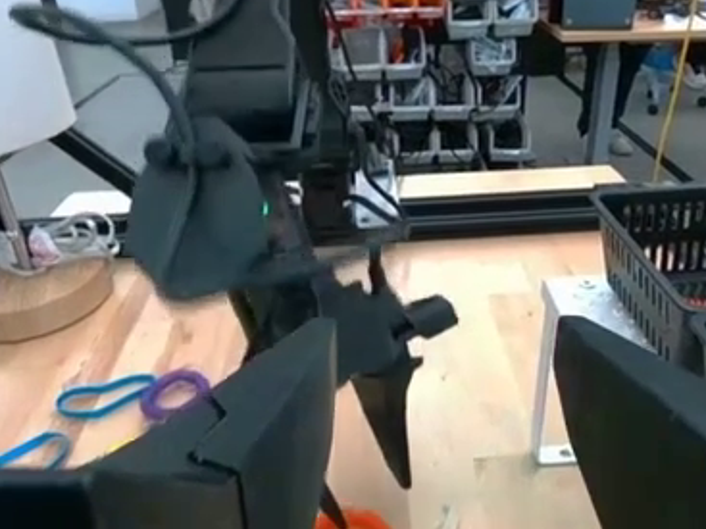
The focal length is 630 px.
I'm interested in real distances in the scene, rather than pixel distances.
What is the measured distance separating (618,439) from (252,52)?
1.010 feet

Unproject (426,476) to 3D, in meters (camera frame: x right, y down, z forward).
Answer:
(0.049, 0.140, 0.415)

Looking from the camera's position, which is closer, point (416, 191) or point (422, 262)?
point (422, 262)

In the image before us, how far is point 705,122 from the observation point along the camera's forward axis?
10.647ft

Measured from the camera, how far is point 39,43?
50.7cm

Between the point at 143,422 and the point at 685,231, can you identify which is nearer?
the point at 685,231

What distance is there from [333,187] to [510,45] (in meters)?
1.704

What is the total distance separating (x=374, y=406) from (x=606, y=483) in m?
0.286

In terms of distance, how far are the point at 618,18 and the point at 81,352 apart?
203.8 cm

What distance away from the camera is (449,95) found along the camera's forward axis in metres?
2.276

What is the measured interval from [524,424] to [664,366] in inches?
15.22

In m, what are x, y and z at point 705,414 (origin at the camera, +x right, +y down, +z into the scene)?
(0.039, 0.017, 0.067)

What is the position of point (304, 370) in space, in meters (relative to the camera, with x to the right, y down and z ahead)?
(-0.006, 0.014, 0.083)

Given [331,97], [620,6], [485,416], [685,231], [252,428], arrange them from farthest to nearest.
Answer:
[620,6]
[331,97]
[485,416]
[685,231]
[252,428]

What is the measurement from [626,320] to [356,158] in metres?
0.407

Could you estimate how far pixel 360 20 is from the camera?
215.4 centimetres

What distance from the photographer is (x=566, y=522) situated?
376mm

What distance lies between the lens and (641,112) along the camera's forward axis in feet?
11.283

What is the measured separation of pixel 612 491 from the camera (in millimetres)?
84

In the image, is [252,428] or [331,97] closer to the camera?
[252,428]

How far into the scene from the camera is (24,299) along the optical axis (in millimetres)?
579

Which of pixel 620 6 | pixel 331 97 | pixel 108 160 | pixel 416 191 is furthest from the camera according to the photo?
pixel 620 6

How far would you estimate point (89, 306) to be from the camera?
1.991ft
